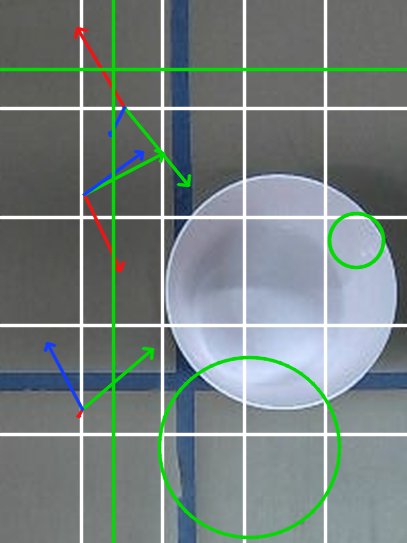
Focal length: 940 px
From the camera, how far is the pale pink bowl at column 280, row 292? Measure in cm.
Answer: 52.0
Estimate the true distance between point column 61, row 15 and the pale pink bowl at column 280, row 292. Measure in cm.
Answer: 19.0
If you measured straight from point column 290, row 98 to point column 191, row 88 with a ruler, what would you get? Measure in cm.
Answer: 5.5
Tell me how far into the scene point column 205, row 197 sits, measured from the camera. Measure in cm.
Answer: 52.5
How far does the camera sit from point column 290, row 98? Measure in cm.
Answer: 53.8
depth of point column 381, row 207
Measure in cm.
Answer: 53.5
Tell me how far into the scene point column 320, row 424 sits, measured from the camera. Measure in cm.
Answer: 51.5
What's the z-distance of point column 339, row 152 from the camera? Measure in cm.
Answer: 53.7
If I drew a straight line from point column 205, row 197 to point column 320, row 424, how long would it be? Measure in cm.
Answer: 14.0
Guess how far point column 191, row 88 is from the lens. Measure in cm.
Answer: 53.3
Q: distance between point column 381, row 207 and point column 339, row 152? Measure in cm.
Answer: 3.8
